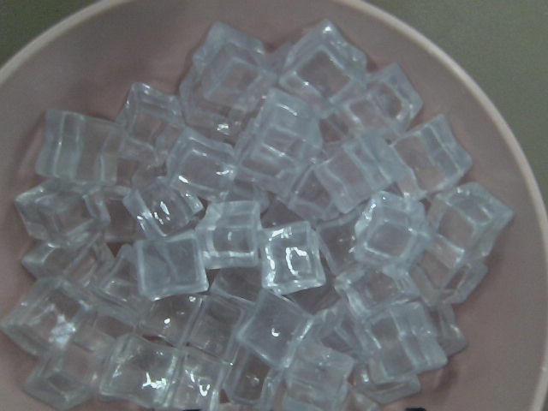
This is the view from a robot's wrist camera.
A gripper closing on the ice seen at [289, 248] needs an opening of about 0.9in.
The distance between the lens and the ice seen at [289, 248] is 6.4in.
